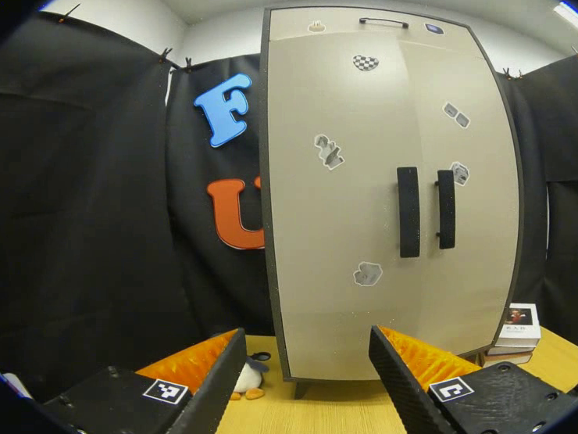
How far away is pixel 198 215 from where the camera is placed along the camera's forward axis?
0.991 metres

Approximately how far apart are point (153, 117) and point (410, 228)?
1.012 metres

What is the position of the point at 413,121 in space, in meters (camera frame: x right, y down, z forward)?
(0.201, -0.180, 0.345)

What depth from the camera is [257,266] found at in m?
1.001

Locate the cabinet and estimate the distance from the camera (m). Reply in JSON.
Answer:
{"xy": [391, 195], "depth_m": 0.363}

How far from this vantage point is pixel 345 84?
0.358m

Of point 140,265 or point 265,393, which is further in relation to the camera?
point 140,265

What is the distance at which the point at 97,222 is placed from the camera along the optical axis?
0.613m

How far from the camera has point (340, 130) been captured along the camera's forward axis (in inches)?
14.46

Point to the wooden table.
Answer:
(316, 430)

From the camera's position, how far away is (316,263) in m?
0.394

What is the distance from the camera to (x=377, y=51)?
34.0 cm

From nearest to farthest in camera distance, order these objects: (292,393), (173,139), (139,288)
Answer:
1. (292,393)
2. (139,288)
3. (173,139)

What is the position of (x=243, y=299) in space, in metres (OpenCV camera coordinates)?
(-0.204, 0.409, 1.025)

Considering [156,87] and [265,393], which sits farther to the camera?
[156,87]

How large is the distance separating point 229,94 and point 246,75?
12.4 centimetres

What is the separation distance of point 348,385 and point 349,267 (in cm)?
43.6

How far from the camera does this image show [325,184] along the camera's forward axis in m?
0.380
